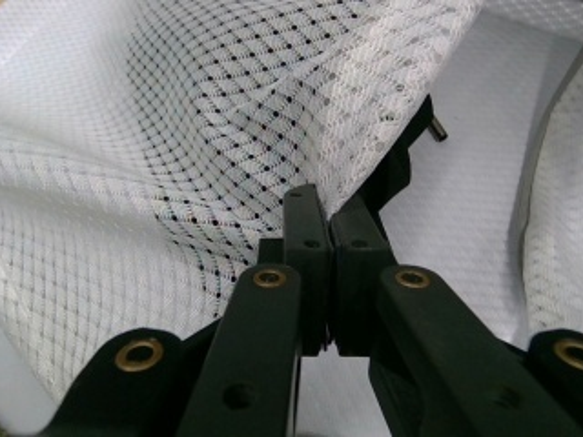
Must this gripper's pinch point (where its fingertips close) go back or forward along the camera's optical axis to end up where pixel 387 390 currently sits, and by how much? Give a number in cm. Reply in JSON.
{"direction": "back", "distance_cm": 3.8}

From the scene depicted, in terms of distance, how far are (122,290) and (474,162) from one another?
18.2cm

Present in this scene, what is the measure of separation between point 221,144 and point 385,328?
0.319 ft

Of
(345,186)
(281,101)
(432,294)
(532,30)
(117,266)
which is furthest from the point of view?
(532,30)

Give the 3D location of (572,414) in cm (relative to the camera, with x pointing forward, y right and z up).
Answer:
(5.2, 3.7, -2.6)

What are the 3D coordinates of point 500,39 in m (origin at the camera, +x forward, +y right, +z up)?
(0.247, 0.131, 0.113)

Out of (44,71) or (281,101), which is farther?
(44,71)

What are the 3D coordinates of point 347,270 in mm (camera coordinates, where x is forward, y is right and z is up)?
(79, 11, -10)

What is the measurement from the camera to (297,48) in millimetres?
133

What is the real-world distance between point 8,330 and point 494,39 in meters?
0.311

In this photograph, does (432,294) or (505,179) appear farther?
(505,179)

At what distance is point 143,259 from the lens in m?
0.163

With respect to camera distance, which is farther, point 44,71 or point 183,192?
point 44,71

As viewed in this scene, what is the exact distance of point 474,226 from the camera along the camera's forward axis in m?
0.191

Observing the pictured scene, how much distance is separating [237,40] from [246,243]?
7.8 cm

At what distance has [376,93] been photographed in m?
0.105

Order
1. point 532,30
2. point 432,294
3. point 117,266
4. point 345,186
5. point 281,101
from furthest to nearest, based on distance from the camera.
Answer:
1. point 532,30
2. point 117,266
3. point 281,101
4. point 345,186
5. point 432,294

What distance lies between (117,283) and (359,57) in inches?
5.04

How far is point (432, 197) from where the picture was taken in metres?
0.200

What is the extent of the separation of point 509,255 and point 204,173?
0.141 metres

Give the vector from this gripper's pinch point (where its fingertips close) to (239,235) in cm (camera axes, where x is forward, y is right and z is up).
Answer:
(3.3, -2.9, 0.0)

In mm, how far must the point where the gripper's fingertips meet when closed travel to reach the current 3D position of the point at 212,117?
74

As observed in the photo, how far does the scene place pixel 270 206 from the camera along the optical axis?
141mm

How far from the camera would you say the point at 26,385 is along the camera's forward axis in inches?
6.64

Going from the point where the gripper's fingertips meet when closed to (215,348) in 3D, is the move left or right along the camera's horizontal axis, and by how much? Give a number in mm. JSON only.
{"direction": "left", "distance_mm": 21}

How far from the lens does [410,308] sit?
6.5 centimetres

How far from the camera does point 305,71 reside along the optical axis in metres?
0.129
